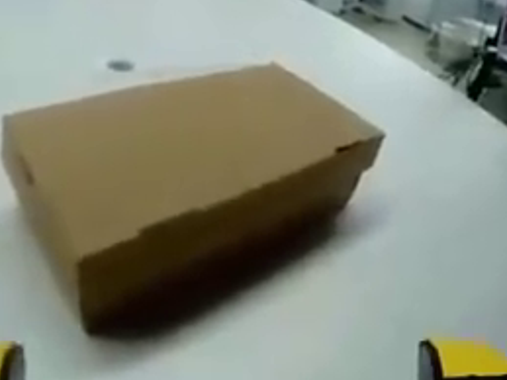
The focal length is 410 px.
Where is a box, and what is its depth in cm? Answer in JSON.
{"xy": [157, 189], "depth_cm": 25.6}
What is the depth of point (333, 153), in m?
0.33
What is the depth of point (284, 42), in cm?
82.0
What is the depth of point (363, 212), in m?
0.42
